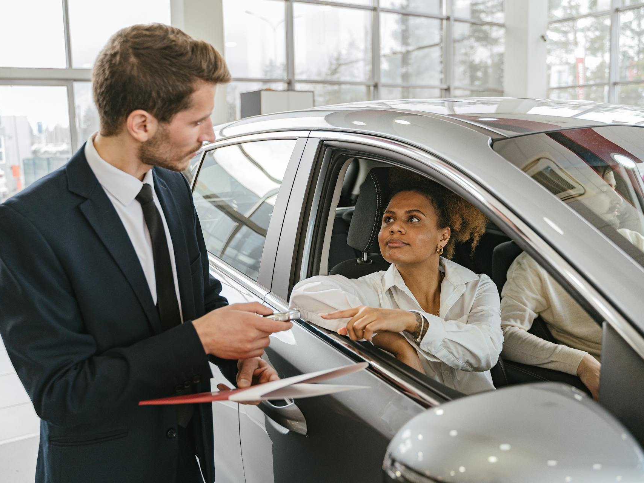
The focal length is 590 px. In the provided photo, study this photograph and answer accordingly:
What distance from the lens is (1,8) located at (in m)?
7.01

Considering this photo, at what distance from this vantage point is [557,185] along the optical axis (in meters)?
1.00

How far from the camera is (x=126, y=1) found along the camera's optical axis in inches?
307

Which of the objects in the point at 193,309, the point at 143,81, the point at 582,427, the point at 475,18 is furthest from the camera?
the point at 475,18

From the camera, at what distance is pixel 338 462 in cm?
112

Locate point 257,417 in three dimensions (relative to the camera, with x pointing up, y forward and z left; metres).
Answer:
(-0.41, 1.40, 0.15)

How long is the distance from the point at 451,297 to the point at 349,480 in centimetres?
59

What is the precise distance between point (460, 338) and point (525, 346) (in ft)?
1.11

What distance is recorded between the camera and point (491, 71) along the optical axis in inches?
462

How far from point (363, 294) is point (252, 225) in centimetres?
41

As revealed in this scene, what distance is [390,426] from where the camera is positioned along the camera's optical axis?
1025 mm

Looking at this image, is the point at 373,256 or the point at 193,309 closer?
the point at 193,309

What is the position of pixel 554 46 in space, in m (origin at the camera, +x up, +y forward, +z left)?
(3.91, 11.77, -4.66)

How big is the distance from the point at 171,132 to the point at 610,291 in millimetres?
769

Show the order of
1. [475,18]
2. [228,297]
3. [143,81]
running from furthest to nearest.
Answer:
[475,18] → [228,297] → [143,81]

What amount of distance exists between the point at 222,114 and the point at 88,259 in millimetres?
7623

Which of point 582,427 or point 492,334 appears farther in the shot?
point 492,334

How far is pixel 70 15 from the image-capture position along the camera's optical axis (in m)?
7.35

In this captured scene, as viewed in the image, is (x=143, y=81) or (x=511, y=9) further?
(x=511, y=9)

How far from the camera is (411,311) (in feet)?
4.23

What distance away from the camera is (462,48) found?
447 inches

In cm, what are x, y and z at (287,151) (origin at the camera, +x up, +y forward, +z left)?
(24, 161, 9)

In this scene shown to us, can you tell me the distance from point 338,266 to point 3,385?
10.4 feet
